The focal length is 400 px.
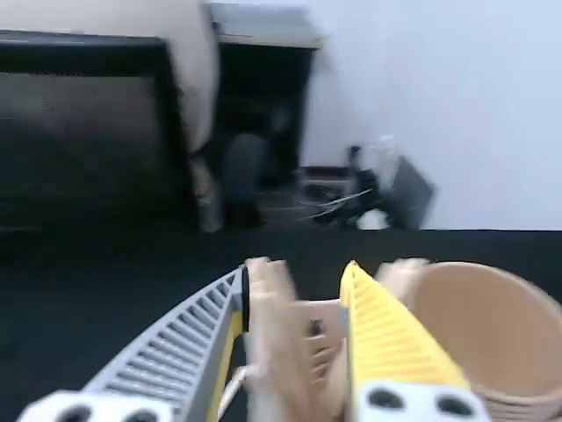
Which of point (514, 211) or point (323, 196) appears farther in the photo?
point (323, 196)

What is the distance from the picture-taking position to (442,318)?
0.753 ft

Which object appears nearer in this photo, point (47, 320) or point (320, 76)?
point (47, 320)

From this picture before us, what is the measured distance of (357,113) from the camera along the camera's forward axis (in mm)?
1581

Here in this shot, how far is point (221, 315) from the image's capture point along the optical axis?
0.104 metres

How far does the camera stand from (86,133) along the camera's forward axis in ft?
1.587

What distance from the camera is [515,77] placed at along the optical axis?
0.818 meters

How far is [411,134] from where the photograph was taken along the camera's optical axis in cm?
123.7

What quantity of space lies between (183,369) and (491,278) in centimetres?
19.0

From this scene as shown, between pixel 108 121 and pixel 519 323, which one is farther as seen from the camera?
pixel 108 121

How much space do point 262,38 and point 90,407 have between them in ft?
4.450

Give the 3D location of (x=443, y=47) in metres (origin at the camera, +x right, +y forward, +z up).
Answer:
(0.450, 1.046, 0.411)

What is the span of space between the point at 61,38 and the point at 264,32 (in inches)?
39.18

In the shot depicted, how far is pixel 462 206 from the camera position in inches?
39.97

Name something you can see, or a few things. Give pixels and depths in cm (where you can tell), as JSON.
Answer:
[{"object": "wooden chopsticks", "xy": [281, 334]}, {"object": "paper cups", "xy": [479, 317], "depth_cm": 22.3}]

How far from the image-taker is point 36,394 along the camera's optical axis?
0.311 metres

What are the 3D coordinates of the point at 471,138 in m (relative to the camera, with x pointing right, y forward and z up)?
(0.482, 0.962, 0.159)

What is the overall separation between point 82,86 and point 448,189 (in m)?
0.928
